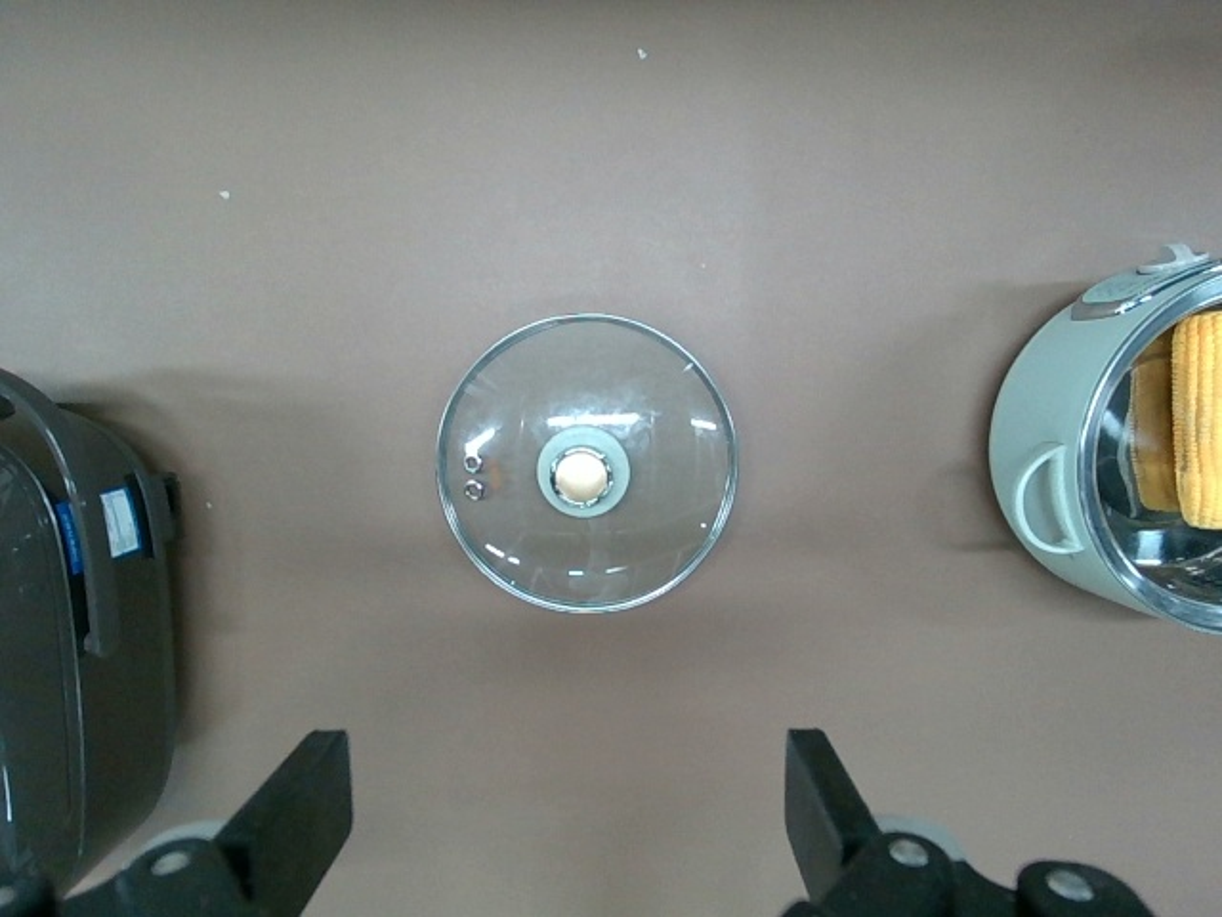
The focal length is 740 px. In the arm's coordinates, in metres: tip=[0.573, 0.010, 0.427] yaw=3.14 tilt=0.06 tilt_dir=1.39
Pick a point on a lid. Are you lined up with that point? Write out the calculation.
Lid: at (587, 447)
Where the gripper would land: (608, 476)
Error right in the image ≈ -0.016 m
Error up in the image ≈ 0.020 m
Image right, in the arm's axes = (cos(yaw), sin(yaw)) = (cos(3.14), sin(3.14)) = (-1.000, 0.002)
Image up, in the arm's axes = (-sin(yaw), cos(yaw)) = (-0.002, -1.000)
Move = error right · image right + error up · image up = -0.016 · (-1.000, 0.002) + 0.020 · (-0.002, -1.000) = (0.016, -0.020) m
Goal = tip + move = (0.573, 0.010) + (0.016, -0.020) = (0.589, -0.010) m
Distance to move = √(0.016² + (-0.020)²) = 0.026 m
Lined up (within 0.02 m)? 0.026 ≥ 0.02, so no
